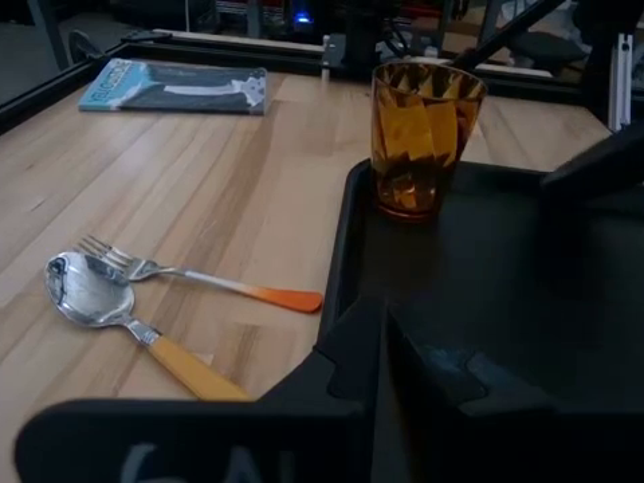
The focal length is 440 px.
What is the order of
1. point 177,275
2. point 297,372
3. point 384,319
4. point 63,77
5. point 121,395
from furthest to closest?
point 63,77
point 177,275
point 121,395
point 384,319
point 297,372

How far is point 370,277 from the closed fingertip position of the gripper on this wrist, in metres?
0.211

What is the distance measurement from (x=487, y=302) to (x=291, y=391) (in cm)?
27.3

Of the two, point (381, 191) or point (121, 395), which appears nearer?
point (121, 395)

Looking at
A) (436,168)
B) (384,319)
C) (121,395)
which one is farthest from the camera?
(436,168)

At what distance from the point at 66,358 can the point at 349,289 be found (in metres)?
0.173

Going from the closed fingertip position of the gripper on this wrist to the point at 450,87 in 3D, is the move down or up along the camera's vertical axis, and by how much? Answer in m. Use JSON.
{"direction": "up", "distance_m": 0.147}

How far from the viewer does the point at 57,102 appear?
0.531 meters

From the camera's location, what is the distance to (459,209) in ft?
1.308

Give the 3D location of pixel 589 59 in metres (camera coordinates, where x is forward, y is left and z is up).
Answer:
(0.638, -0.411, 0.279)

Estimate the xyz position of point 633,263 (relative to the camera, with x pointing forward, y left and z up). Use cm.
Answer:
(35.0, -26.5, -1.9)

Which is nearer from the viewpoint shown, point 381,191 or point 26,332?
point 26,332

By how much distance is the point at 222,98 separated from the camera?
1.838 feet

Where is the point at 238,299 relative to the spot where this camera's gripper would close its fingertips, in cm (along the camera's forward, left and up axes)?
(18.6, 7.3, -1.9)

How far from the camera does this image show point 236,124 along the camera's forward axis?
51.7 centimetres

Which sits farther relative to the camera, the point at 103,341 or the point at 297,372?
the point at 103,341

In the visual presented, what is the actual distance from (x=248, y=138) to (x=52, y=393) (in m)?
0.324

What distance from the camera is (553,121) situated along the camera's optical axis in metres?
0.603

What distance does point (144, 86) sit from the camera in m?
0.570

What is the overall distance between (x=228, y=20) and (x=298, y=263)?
133.46 inches

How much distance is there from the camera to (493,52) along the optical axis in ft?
2.117

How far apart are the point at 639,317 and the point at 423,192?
0.186 m

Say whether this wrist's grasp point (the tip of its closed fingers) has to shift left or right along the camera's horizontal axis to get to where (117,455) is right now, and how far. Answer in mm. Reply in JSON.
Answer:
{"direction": "left", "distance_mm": 33}

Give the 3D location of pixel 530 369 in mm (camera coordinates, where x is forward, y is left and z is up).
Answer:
(261, -130, -80)

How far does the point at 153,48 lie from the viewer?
0.695m

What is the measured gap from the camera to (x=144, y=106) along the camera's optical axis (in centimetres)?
52.4

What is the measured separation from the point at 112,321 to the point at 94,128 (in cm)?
29.8
